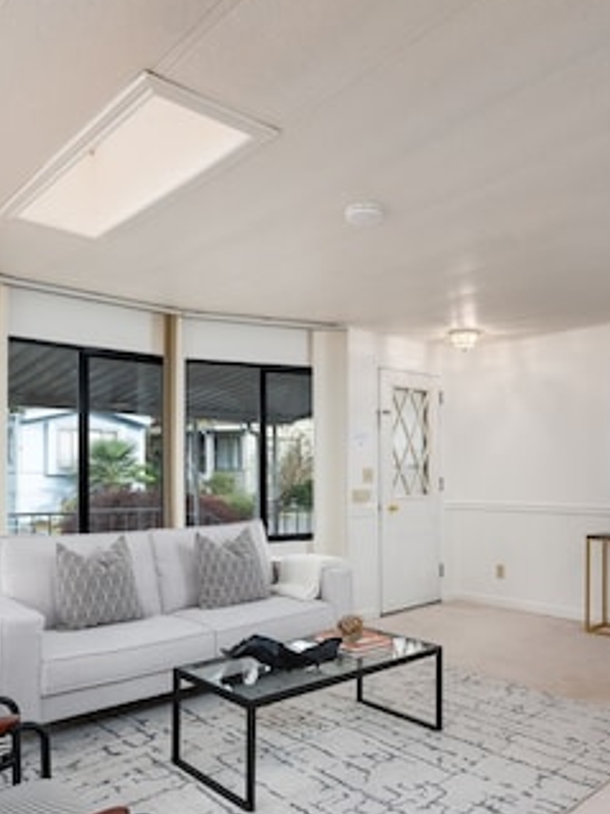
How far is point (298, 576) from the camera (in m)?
4.275
